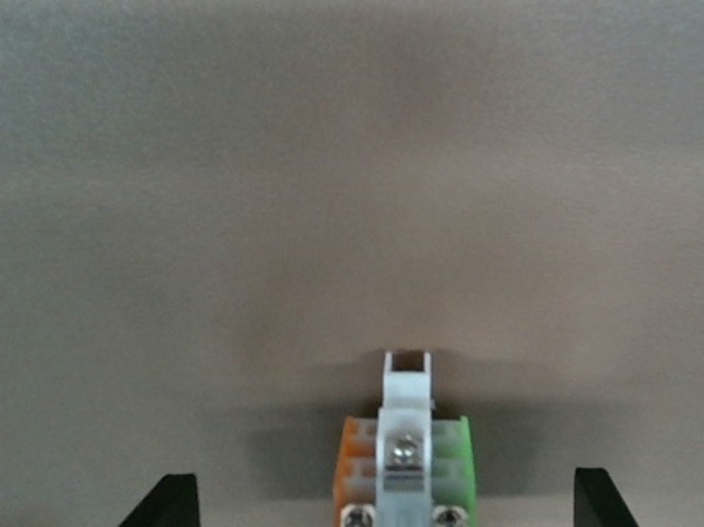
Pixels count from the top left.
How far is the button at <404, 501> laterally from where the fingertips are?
0.2 in to the right.
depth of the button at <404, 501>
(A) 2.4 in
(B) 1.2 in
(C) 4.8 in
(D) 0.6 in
(C)
